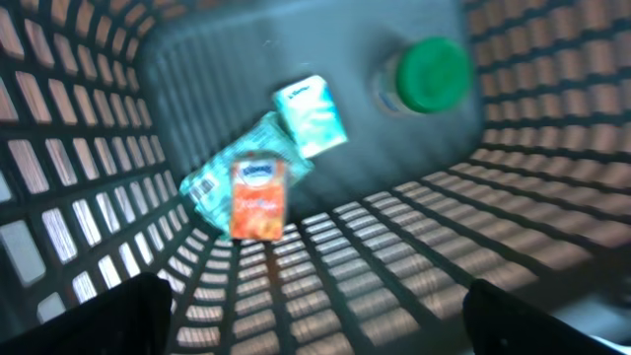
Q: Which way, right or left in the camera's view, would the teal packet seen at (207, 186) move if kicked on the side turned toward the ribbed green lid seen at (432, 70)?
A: Left
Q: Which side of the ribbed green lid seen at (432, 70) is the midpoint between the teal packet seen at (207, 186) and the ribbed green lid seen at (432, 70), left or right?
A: Left
